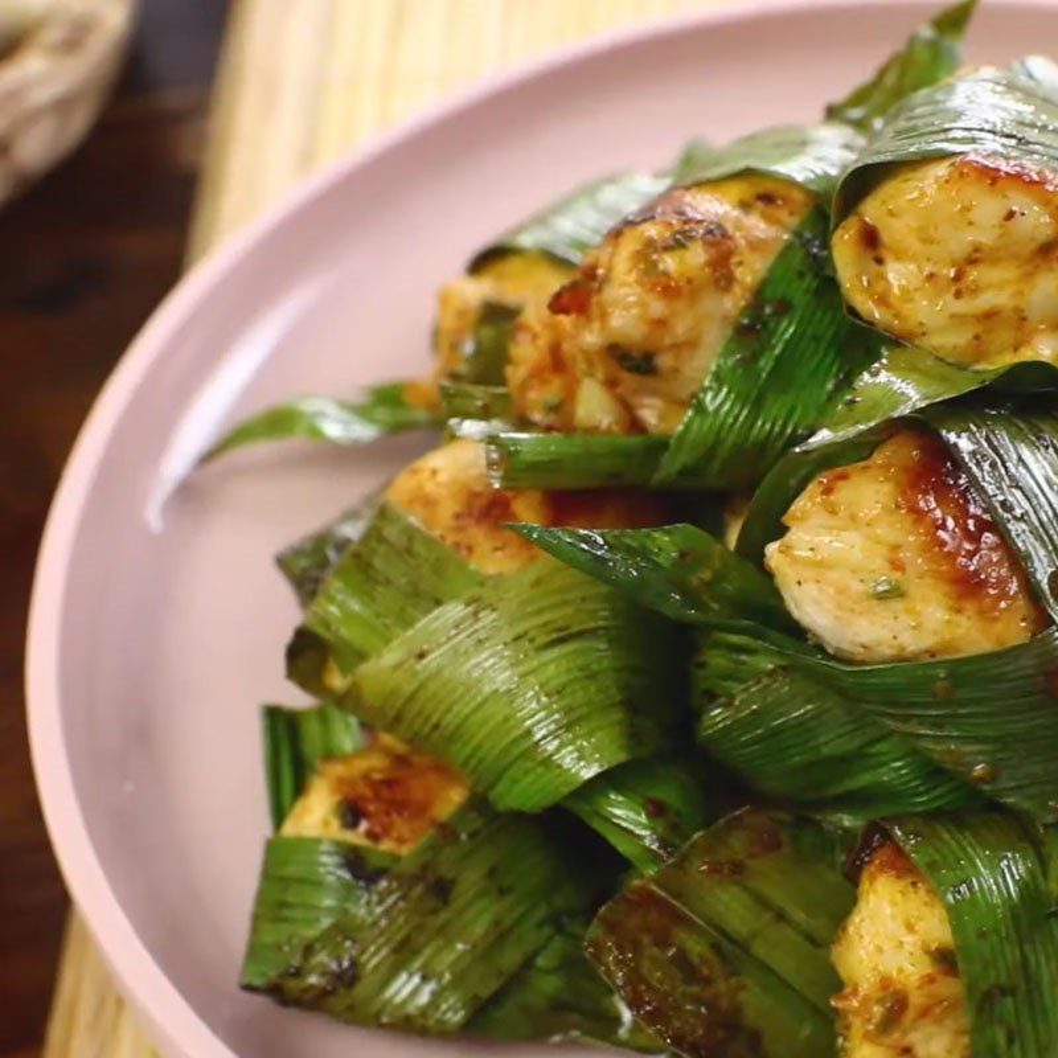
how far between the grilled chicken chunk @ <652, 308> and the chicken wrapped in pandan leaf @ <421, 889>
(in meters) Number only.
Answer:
0.093
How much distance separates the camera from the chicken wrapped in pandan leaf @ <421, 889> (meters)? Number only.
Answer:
0.332
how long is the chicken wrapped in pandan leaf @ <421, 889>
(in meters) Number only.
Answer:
0.068
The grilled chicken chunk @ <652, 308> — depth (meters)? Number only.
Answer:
0.331
